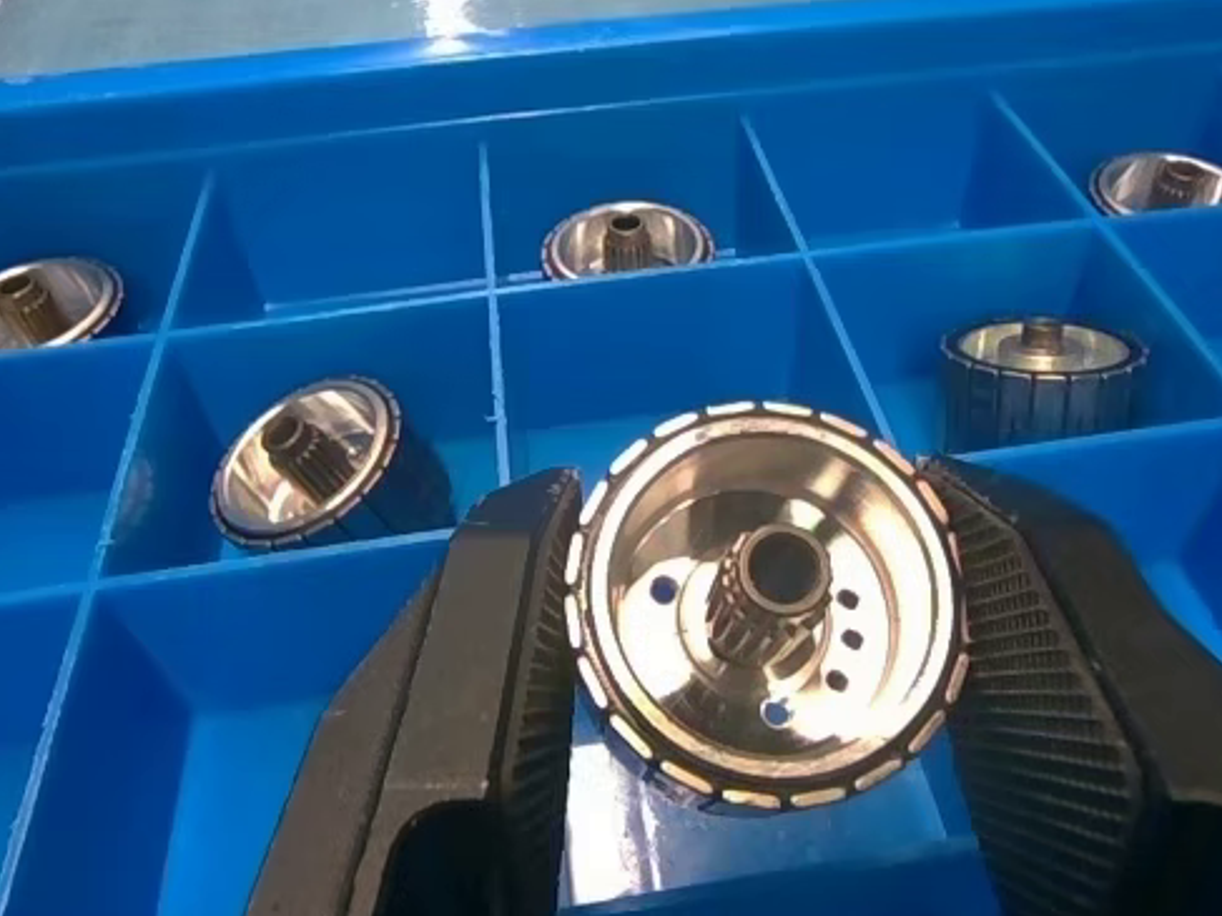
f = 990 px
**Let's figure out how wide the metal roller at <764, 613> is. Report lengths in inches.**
Somewhere near 1.3 in.

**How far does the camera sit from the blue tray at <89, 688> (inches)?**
It's roughly 4.9 in from the lens.

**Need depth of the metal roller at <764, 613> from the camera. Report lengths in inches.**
3.2 in, roughly.

